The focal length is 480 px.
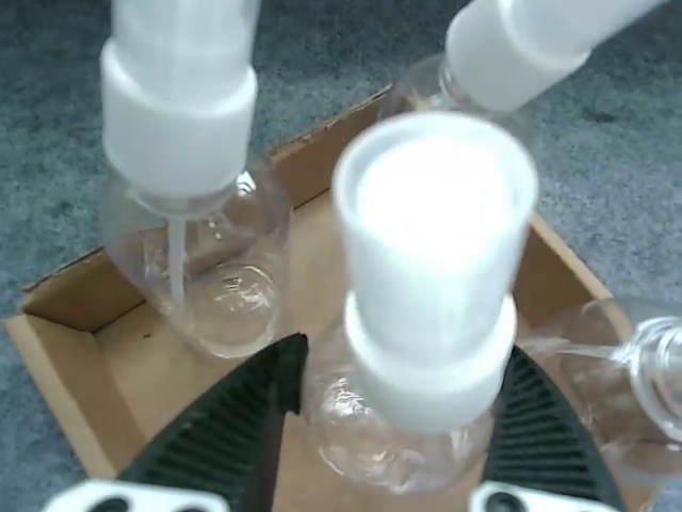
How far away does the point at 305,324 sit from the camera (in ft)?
0.604

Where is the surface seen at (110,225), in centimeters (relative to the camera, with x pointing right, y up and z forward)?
(-4.8, 0.6, 9.5)

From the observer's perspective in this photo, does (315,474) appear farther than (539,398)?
Yes

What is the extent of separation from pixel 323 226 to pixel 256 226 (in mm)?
102

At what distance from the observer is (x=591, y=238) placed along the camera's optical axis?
0.217 m

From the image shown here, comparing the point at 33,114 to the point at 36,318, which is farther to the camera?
the point at 33,114

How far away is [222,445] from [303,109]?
172mm

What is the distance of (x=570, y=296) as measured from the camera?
16.8 cm

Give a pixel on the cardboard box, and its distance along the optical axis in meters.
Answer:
[80,368], 0.147 meters

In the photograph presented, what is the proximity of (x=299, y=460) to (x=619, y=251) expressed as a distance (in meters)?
0.164

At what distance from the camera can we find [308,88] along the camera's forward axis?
0.226 m

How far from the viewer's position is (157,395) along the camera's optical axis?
168 mm

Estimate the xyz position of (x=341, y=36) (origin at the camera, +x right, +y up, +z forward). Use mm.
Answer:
(-6, 109, 240)

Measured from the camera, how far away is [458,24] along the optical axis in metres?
0.096

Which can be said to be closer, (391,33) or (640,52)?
(391,33)

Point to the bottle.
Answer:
[396, 432]

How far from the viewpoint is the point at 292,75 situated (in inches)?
8.96

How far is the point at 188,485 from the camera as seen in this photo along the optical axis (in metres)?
0.072

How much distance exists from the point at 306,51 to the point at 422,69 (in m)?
0.136
